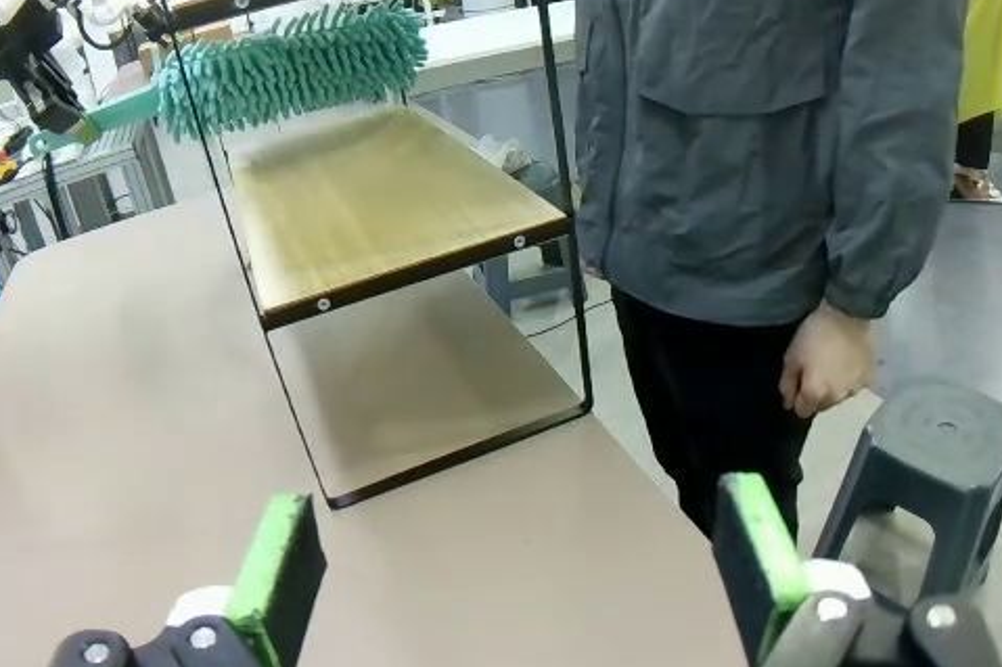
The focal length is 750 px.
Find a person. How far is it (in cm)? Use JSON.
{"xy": [758, 80], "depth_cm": 55.2}
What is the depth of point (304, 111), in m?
0.765
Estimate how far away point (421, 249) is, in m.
0.466
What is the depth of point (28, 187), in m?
2.071
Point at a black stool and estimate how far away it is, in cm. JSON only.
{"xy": [925, 435], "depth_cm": 99.4}
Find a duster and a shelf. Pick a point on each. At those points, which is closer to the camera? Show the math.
Duster: pixel (287, 70), depth: about 73.0 cm
Shelf: pixel (383, 195), depth: about 56.6 cm
Compare the depths: 56.6 < 73.0
Closer to the camera: shelf
